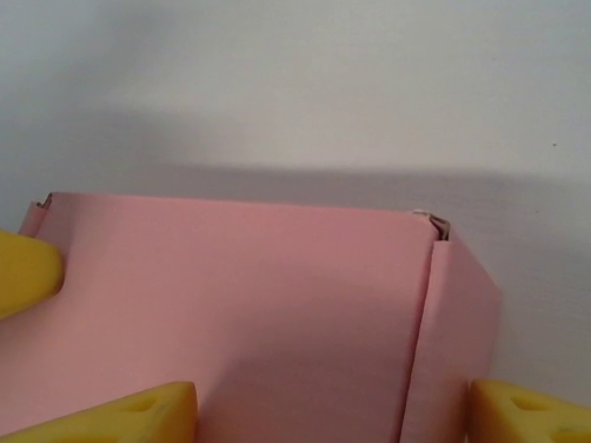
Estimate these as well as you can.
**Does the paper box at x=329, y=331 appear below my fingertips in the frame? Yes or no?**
no

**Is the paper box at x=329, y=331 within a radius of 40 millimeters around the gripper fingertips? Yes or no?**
yes

